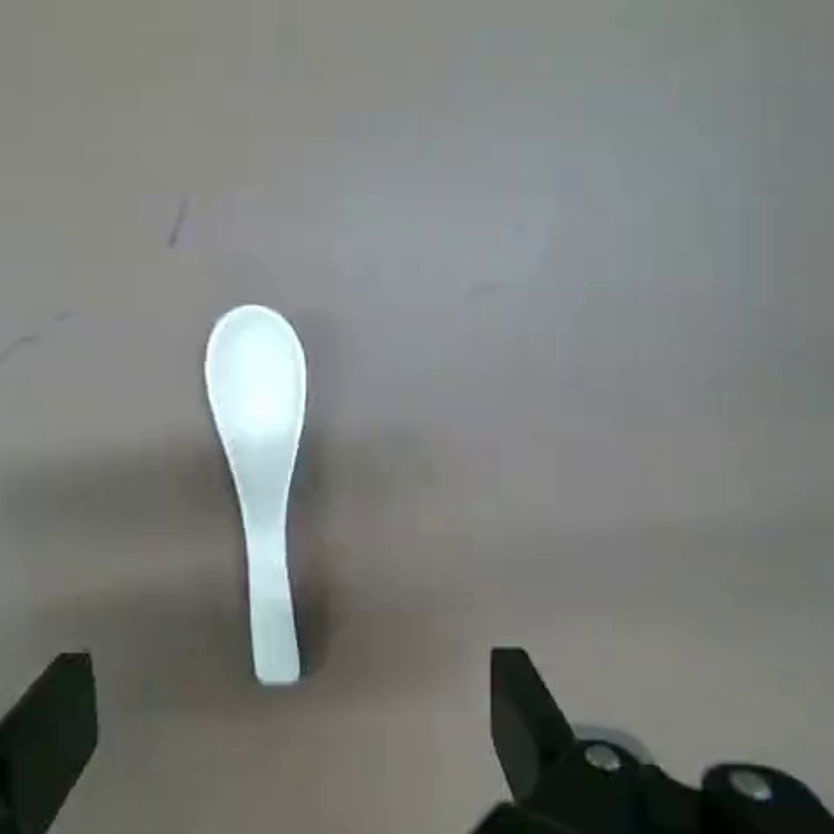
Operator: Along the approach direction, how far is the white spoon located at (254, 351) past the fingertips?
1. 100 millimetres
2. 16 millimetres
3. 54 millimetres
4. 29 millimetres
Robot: 1.
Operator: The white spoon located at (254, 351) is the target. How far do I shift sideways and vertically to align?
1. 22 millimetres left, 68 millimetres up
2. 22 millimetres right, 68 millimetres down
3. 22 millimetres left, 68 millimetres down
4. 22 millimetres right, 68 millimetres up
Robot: 1.
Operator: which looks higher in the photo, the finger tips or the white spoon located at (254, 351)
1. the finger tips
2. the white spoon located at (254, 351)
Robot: 2.
